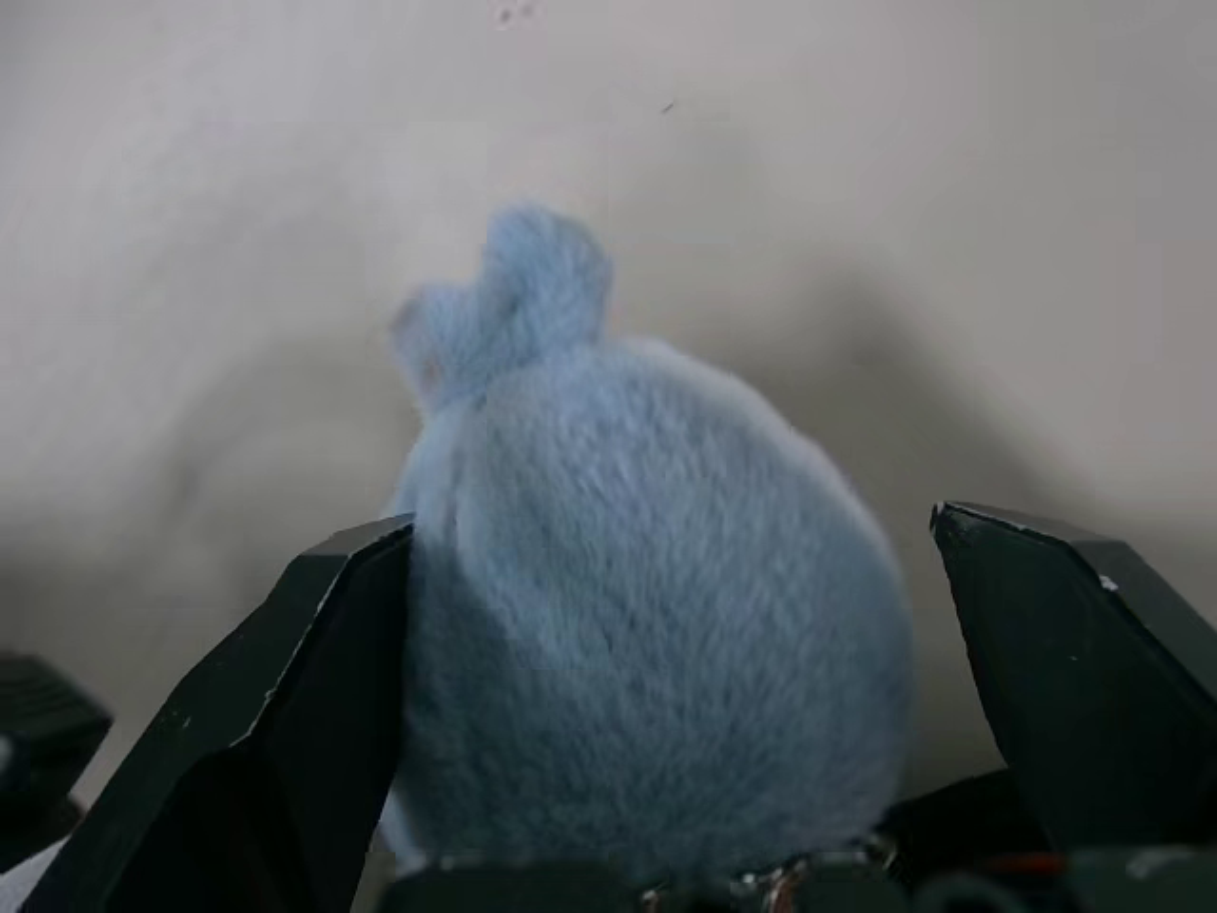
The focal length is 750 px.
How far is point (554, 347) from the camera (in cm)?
9.4
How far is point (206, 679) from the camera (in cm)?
6.4
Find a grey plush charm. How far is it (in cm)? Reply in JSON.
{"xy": [637, 630], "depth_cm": 7.5}
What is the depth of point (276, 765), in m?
0.06
